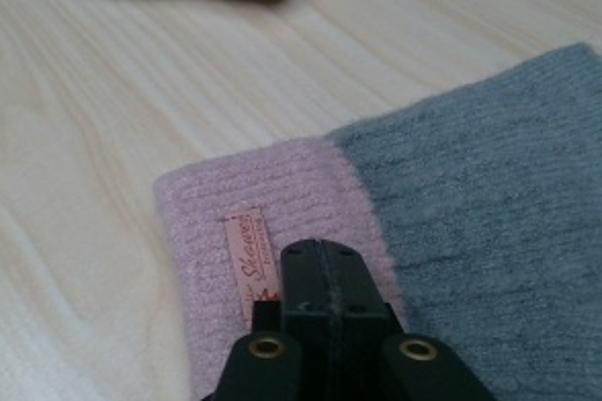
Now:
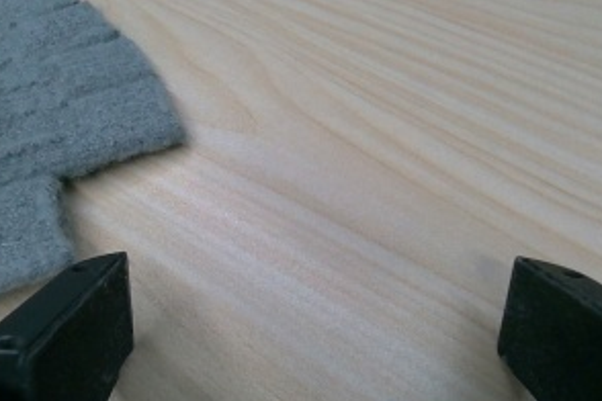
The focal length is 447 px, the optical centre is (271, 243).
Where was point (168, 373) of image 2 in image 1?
out of view
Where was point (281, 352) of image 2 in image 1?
out of view
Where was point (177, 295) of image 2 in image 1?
out of view
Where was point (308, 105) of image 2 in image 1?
out of view
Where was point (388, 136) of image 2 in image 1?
out of view
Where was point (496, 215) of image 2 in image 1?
out of view
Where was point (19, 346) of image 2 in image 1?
on the gripper
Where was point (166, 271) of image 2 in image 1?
out of view
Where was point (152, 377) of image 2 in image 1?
out of view
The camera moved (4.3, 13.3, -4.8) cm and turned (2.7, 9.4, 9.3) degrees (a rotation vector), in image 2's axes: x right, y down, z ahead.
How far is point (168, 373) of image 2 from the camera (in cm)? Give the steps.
In image 1: out of view, so can't triangulate
Depth by eye ≈ 9.9 cm
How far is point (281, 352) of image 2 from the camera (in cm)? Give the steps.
In image 1: out of view, so can't triangulate
Depth by eye ≈ 10.1 cm
